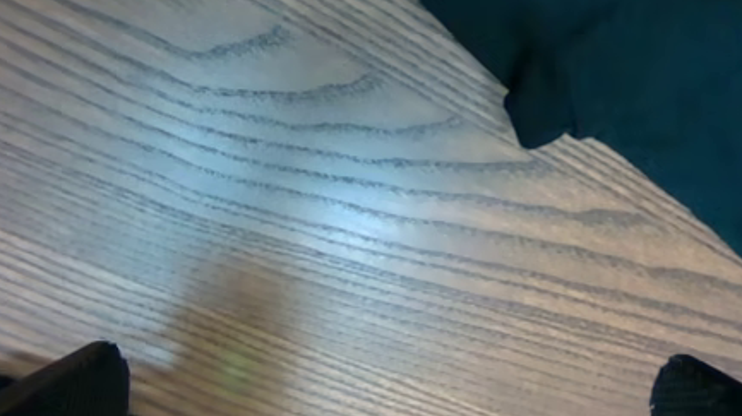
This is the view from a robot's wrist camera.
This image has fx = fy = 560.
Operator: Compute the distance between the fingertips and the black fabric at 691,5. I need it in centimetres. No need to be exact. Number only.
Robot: 14
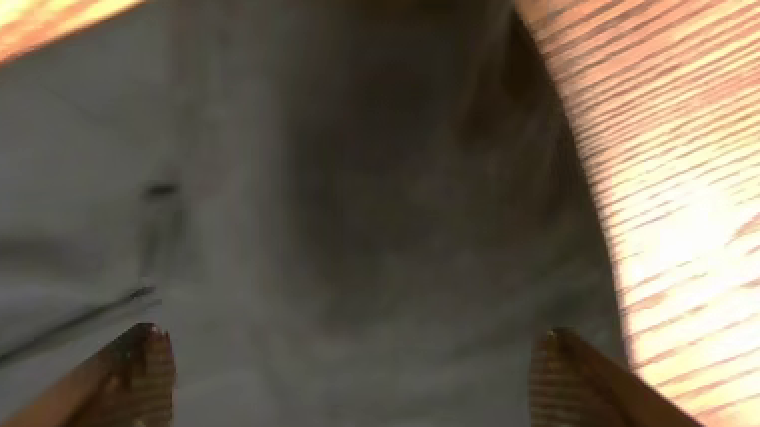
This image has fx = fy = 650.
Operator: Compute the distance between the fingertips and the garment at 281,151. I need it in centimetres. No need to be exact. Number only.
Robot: 10
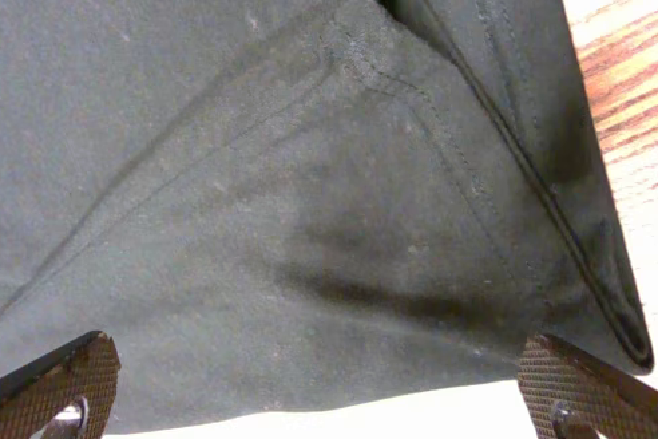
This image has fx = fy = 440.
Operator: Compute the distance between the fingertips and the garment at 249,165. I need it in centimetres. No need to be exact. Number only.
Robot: 9
